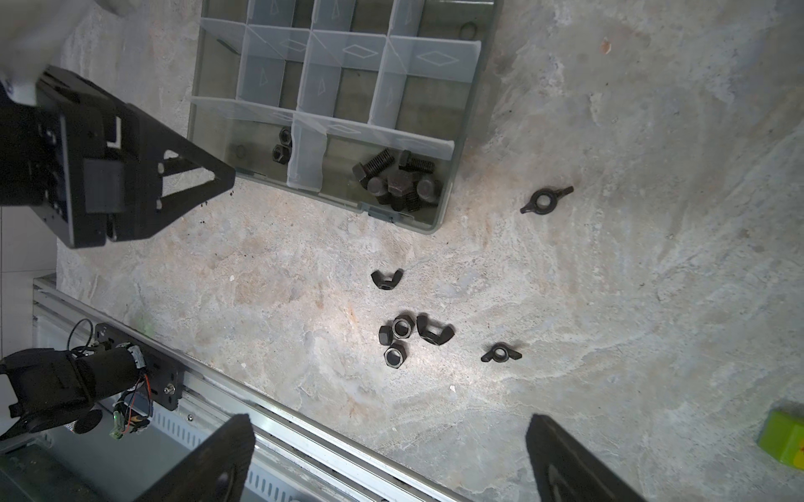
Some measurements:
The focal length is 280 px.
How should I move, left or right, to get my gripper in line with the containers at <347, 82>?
My answer: left.
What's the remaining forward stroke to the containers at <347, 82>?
Approx. 295 mm.
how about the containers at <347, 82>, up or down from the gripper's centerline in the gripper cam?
Move the hand up.
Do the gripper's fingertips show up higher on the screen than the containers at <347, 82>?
No.
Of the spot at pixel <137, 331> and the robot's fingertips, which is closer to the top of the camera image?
The spot at pixel <137, 331> is closer to the top edge than the robot's fingertips.
